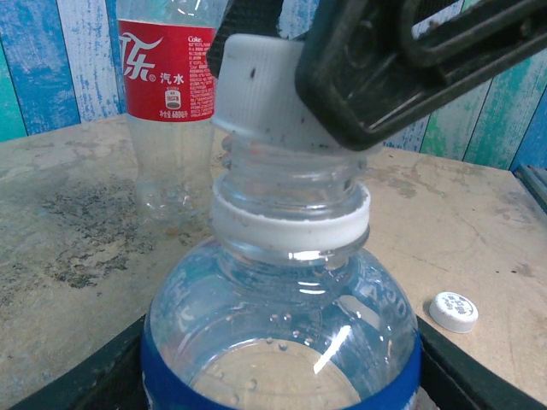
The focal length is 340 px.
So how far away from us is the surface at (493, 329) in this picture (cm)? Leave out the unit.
23.5
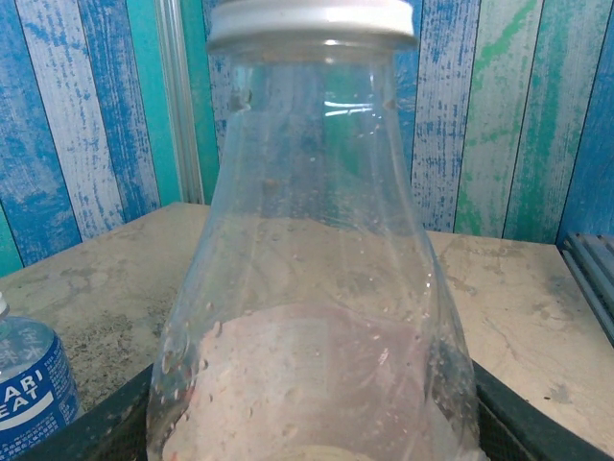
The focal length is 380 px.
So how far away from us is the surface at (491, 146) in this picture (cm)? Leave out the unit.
60.2
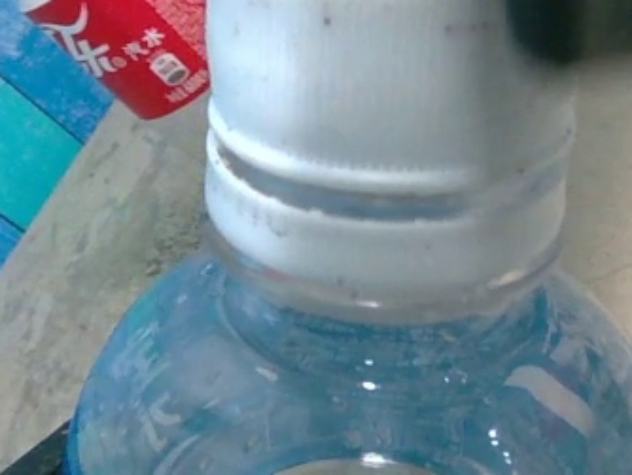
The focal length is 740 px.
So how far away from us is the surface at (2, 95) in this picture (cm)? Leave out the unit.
61.7
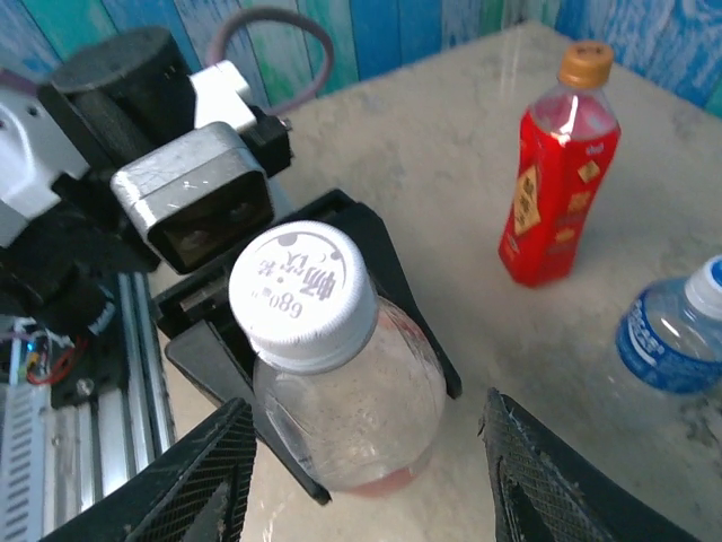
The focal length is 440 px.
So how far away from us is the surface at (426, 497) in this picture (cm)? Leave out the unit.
33.1
